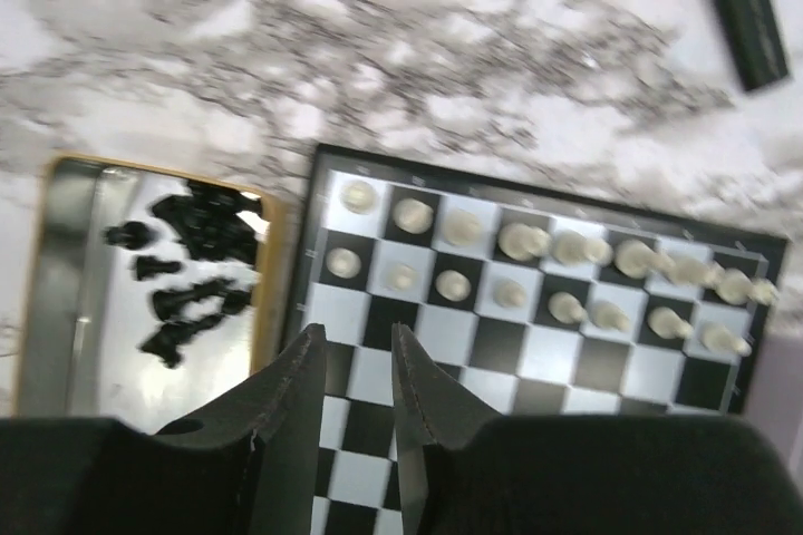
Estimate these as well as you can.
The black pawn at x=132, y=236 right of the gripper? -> No
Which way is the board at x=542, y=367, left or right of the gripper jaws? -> right
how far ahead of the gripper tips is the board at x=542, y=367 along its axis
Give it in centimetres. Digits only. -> 5.7
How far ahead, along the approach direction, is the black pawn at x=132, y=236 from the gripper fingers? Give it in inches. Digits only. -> 4.6
